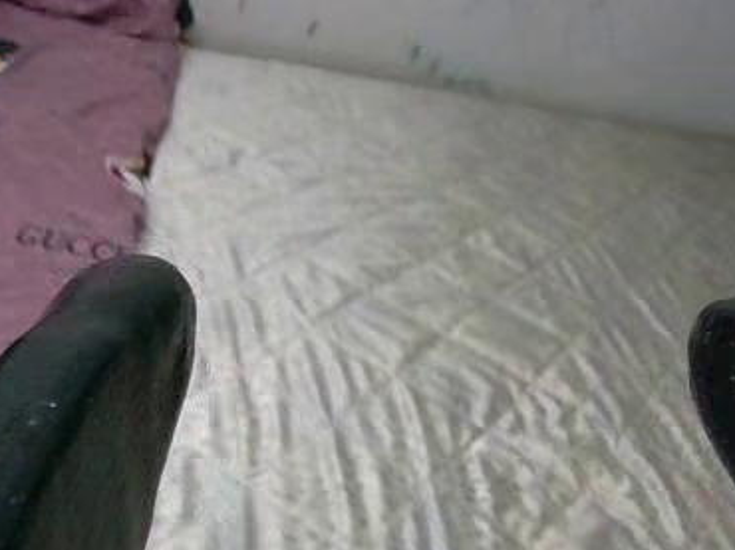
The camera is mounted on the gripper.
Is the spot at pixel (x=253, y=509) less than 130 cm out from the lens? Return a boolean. true
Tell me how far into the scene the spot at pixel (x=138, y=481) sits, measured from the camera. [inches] 3.4 in
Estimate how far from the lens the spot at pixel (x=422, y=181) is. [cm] 108.1 cm
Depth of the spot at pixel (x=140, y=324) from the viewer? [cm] 8.4 cm
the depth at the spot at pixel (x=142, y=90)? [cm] 104.2 cm
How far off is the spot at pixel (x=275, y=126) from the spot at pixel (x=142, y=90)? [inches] 7.2 in
